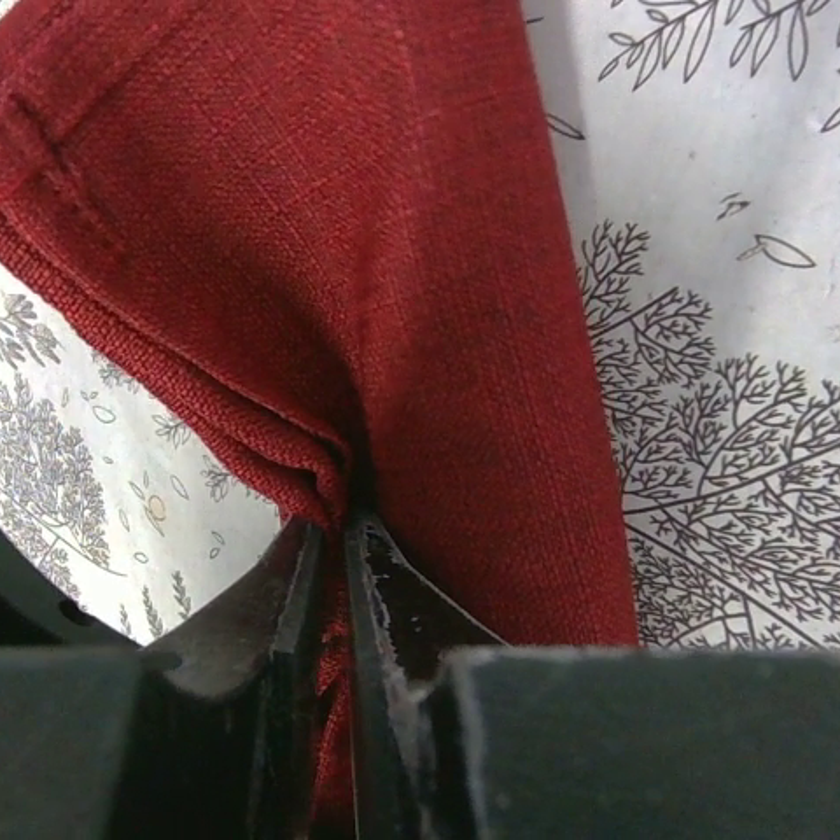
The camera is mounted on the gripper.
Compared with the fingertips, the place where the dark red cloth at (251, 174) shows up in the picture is higher.
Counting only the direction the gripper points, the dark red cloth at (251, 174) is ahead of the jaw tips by 1.2 in.
